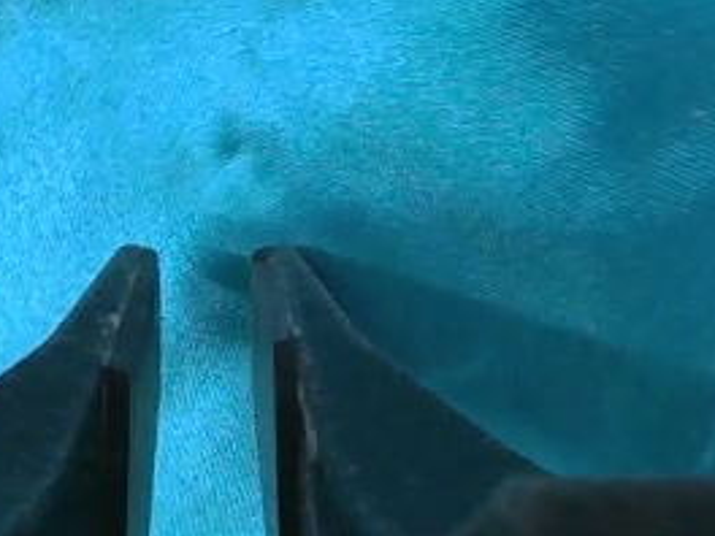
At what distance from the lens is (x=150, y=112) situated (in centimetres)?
15.1

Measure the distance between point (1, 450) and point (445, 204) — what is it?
7.2cm

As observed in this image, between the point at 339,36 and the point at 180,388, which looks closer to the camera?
the point at 339,36

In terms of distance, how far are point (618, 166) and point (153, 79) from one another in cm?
5.9

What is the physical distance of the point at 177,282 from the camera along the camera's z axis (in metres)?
0.159

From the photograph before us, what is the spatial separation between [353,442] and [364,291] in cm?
6.4

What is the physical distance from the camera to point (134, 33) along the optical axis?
0.483 ft

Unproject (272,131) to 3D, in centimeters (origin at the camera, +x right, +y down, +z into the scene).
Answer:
(-1.1, -1.7, 14.6)

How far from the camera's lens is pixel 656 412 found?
0.466ft

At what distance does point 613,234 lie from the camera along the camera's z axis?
0.446ft

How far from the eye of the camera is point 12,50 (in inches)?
6.05

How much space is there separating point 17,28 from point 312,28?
42 millimetres

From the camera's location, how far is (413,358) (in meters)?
0.150

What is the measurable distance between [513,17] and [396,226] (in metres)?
0.030

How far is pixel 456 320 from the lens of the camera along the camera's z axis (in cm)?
14.7

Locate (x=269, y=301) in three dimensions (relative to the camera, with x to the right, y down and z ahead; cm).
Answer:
(-1.0, 0.3, 12.5)

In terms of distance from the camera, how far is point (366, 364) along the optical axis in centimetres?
10.3

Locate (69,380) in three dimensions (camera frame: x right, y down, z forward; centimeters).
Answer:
(-2.4, 0.9, 9.6)

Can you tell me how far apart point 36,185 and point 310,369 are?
75 mm
